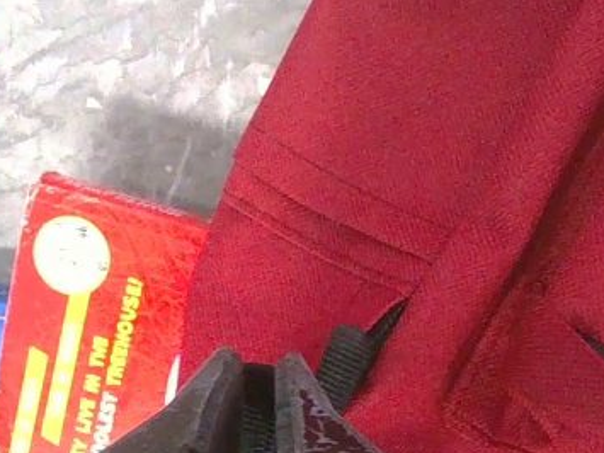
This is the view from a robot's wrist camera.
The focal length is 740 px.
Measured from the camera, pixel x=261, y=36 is 0.232 m away.
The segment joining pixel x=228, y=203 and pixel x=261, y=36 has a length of 0.067 m.
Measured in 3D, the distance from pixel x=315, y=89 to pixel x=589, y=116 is 0.064 m.
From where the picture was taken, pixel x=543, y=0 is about 0.174 m away.
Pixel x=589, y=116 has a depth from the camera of 0.167 m.
